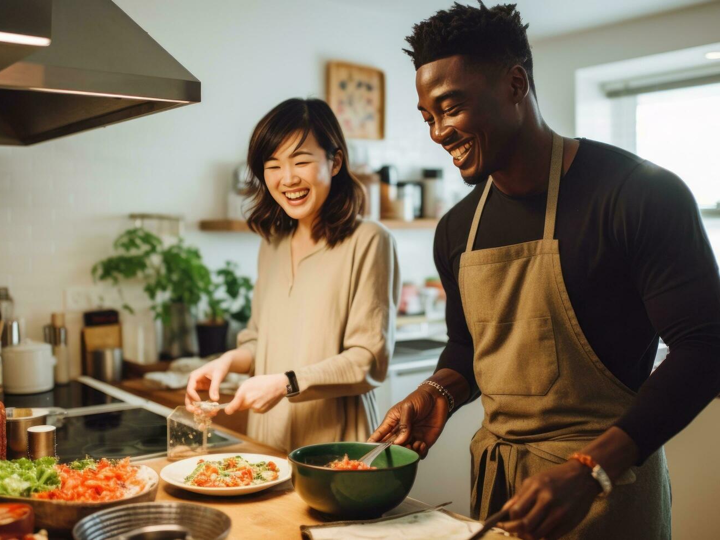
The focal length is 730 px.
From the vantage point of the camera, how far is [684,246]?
1.15 m

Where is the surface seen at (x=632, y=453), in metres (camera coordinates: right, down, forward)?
(0.40, 0.27, 1.07)

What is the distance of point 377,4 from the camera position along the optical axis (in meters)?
3.79

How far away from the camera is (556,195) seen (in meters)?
1.37

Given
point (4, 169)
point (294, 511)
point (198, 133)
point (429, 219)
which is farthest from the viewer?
point (429, 219)

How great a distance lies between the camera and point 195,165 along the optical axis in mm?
3274

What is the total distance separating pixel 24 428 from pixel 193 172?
193cm

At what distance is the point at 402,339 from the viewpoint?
3778 millimetres

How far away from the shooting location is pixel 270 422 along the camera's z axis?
1950 millimetres

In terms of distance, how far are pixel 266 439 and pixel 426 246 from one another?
253 centimetres

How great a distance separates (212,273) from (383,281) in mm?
1648

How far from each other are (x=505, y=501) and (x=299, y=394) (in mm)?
515

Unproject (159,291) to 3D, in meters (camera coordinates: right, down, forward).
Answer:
(-0.86, 0.09, 3.13)

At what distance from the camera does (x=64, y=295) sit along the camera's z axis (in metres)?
2.92

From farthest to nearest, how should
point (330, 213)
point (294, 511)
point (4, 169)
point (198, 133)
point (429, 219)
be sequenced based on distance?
point (429, 219) > point (198, 133) > point (4, 169) > point (330, 213) > point (294, 511)

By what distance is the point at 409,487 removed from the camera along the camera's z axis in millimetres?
1251

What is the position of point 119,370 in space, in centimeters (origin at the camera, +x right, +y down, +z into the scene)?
(-97, 40, 295)

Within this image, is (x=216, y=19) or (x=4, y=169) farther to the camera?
(x=216, y=19)

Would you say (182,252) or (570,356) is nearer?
(570,356)

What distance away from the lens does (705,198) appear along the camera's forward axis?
12.5ft

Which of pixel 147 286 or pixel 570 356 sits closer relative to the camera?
pixel 570 356

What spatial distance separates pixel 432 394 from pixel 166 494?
549 millimetres

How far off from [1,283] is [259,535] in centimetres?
202
